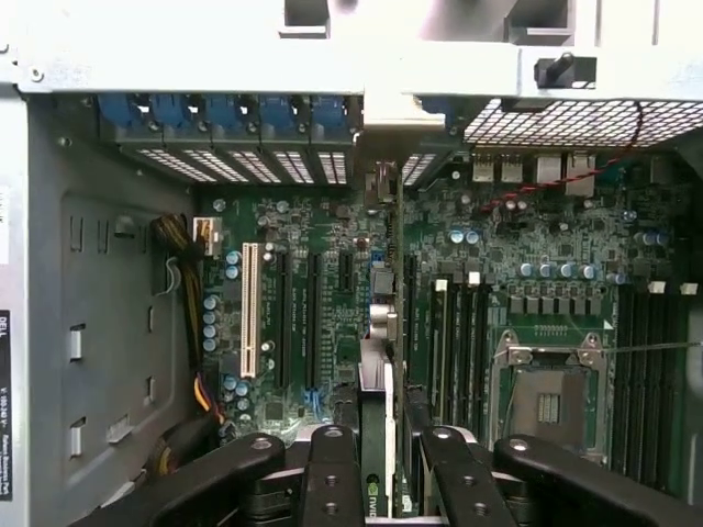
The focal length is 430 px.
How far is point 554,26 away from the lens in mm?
267

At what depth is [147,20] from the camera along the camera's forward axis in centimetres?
29.6

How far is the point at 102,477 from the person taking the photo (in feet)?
0.616

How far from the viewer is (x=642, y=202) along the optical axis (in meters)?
0.282

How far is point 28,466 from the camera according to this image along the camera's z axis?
5.69 inches

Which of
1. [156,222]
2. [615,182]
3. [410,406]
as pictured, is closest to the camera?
[410,406]

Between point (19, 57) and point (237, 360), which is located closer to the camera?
point (19, 57)

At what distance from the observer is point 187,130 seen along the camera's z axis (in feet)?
0.573

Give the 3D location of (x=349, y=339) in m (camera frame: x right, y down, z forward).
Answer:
(0.000, 0.047, 0.285)

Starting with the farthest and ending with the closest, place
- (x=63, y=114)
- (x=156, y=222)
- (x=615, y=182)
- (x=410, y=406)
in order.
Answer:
1. (x=615, y=182)
2. (x=156, y=222)
3. (x=63, y=114)
4. (x=410, y=406)

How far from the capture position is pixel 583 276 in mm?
277

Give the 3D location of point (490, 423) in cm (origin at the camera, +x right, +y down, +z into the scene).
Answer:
(9.3, 10.2, 28.5)

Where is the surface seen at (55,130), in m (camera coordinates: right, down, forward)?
(-0.106, -0.050, 0.153)

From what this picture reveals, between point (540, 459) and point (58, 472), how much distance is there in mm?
168

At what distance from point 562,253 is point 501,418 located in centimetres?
11.7

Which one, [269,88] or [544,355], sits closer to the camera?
[269,88]

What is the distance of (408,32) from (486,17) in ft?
0.180

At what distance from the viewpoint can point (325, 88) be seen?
0.440ft

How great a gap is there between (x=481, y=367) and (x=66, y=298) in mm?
233

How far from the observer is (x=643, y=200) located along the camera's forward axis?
282mm

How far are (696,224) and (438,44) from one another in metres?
0.248

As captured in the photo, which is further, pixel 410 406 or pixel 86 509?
pixel 86 509

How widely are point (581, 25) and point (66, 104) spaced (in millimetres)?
323
